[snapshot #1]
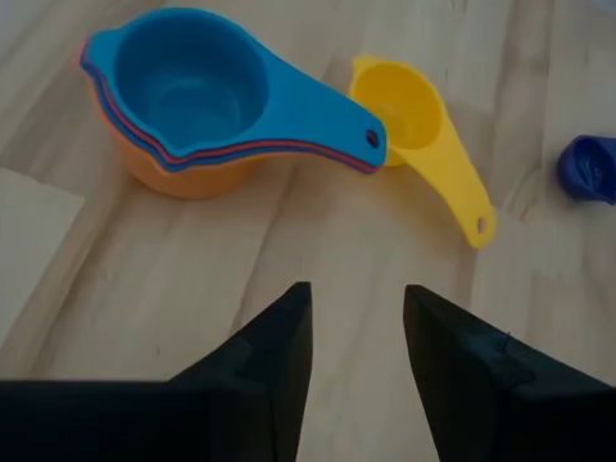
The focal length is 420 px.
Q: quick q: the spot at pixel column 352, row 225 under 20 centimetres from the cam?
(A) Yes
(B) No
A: B
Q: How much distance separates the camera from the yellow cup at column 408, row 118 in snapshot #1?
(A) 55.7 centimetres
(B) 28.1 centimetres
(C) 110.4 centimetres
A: B
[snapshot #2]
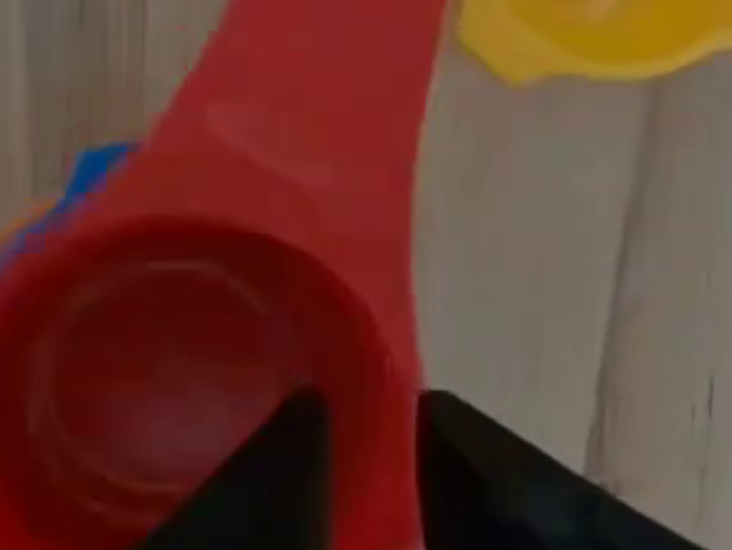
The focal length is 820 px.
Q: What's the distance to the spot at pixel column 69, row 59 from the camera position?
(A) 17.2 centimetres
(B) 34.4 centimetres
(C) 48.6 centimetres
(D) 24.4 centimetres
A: A
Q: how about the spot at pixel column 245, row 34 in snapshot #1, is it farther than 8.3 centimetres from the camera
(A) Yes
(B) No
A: A
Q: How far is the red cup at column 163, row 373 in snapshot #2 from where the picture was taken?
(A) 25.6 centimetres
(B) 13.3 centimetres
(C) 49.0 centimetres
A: B
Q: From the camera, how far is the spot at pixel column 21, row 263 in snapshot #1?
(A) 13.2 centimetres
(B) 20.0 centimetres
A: B
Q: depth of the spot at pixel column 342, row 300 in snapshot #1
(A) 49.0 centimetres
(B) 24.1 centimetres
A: B
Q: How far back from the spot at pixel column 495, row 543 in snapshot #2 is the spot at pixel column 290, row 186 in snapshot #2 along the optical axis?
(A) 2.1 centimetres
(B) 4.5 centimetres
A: B
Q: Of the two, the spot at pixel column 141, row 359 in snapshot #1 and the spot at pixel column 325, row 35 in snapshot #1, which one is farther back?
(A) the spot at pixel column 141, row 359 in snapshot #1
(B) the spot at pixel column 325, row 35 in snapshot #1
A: B
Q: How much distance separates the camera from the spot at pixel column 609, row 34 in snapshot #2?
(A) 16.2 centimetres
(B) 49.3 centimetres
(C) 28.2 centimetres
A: A
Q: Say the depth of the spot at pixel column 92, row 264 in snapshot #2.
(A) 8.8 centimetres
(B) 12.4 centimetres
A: B
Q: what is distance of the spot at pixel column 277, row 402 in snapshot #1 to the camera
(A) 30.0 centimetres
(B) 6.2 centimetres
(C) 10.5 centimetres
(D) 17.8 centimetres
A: B
